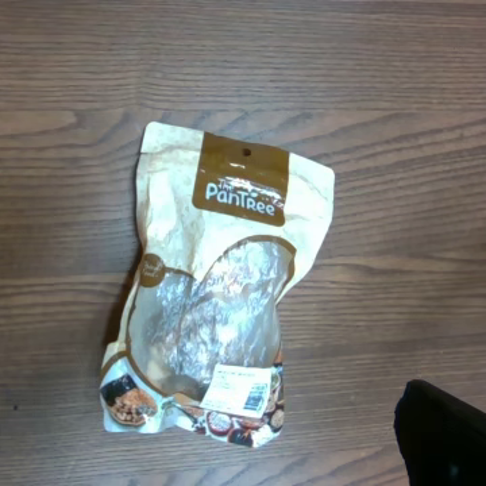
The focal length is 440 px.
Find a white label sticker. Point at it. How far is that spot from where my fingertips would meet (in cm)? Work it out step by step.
Where the fingertips would meet: at (182, 399), depth ≈ 9.5 cm
White label sticker: at (239, 390), depth ≈ 31.0 cm
Forward = object depth - fingertip depth = 31.0 - 9.5 = 21.5 cm
Right of the fingertips ≈ 3.9 cm
Down from the fingertips ≈ 7.0 cm
Distance = sqrt(forward^2 + right^2 + down^2) = sqrt(21.5^2 + 3.9^2 + 7.0^2) = 22.9 cm
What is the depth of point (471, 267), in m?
0.382
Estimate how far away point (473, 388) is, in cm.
38.6
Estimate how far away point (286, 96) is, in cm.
35.2
